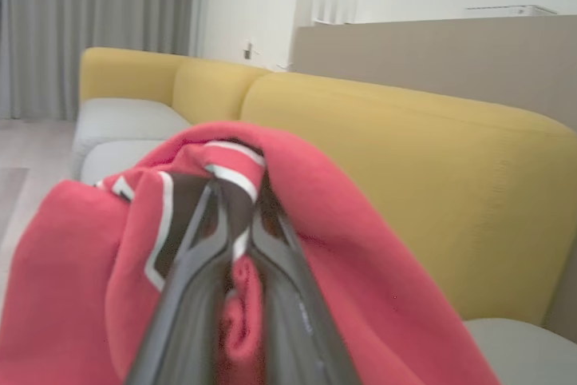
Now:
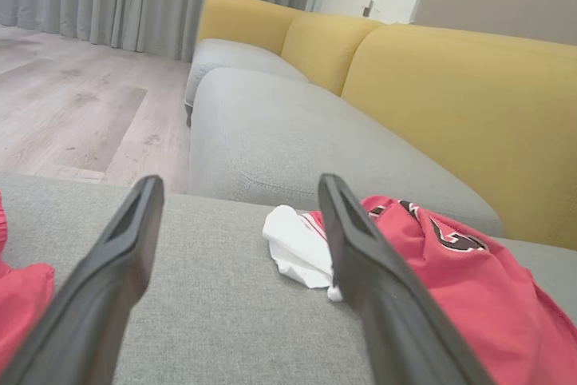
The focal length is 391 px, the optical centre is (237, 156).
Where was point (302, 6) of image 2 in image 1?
[185, 50]
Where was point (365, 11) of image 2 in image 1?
[246, 53]
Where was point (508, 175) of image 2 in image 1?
[409, 239]
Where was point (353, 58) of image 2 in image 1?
[242, 110]
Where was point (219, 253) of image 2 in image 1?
out of view
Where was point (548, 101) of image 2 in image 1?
[430, 163]
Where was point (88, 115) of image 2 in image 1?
out of view
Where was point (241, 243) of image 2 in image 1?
out of view
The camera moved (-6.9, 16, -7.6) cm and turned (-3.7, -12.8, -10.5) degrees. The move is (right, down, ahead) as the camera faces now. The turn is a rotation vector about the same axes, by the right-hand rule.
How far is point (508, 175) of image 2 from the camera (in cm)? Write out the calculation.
In image 1: (409, 239)
Lens distortion: small
With the camera's turn undone = (409, 239) rotated by (3.7, 12.8, 10.5) degrees = (503, 264)
Shift in y = 264 - 175 = 89 px
Pixels from centre = 264 - 156 = 108 px
Depth = (focal length * move down - pixels from centre * move ahead) / shift = (391 * 16 - 108 * (-7.6)) / 89 = (6256 - (-820.8)) / 89 = 7076.8 / 89 = 79.5 cm
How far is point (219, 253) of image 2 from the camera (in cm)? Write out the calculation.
In image 1: out of view, so can't triangulate
Depth by eye ≈ 33.5 cm
